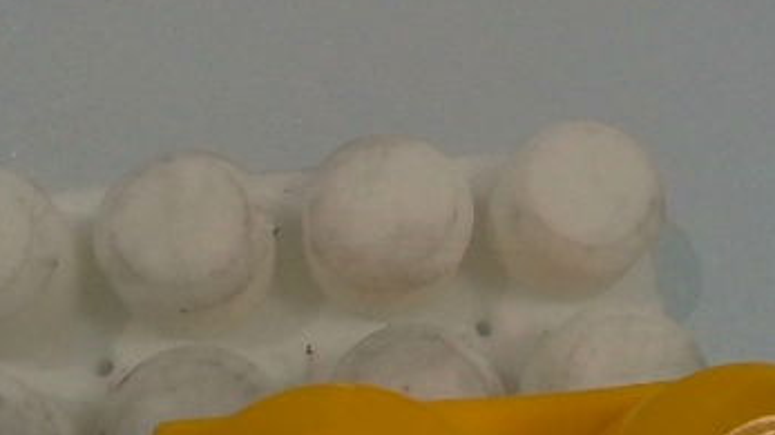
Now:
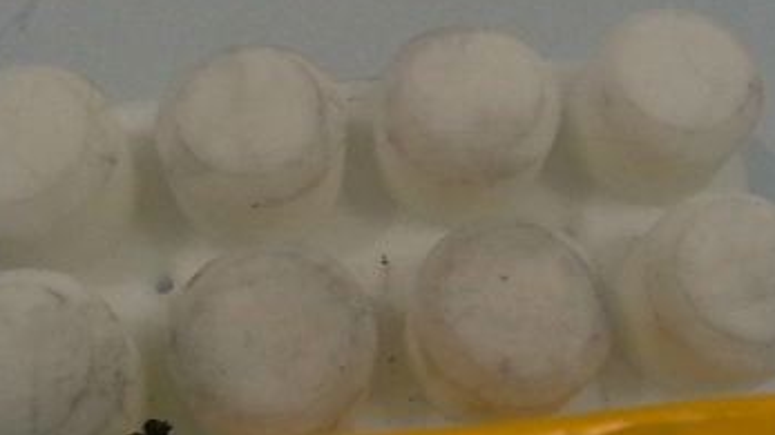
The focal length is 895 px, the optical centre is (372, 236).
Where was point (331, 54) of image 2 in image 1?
[273, 139]
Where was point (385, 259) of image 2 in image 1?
[309, 349]
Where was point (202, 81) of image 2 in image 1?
[138, 189]
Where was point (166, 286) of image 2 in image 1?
[104, 373]
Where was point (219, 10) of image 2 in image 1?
[169, 92]
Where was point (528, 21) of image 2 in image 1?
[463, 107]
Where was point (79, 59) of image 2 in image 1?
[33, 140]
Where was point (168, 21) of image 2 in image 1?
[119, 103]
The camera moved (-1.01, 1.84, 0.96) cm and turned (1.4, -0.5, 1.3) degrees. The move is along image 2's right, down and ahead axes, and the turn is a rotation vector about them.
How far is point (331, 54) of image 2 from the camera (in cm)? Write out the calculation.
Same point in image 1: (273, 139)
Lens distortion: small
Without the rotation = (273, 139) rotated by (-1.4, 0.5, -1.3) degrees = (279, 163)
Parallax in y = 163 - 54 = 109 px
Pixels from centre = 163 - 236 = -73 px
Depth = (focal length · move down - pixels from centre · move ahead) / parallax = (895 · 1.84 - (-73) · 0.96) / 109 = (1646.8 - (-70.08)) / 109 = 1716.88 / 109 = 15.8 cm
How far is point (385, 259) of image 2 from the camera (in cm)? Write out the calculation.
Same point in image 1: (309, 349)
Lens distortion: small
Without the rotation = (309, 349) rotated by (-1.4, 0.5, -1.3) degrees = (319, 373)
Parallax in y = 373 - 259 = 114 px
Pixels from centre = 373 - 236 = 137 px
Depth = (focal length · move down - pixels from centre · move ahead) / parallax = (895 · 1.84 - 137 · 0.96) / 114 = (1646.8 - 131.52) / 114 = 1515.28 / 114 = 13.3 cm
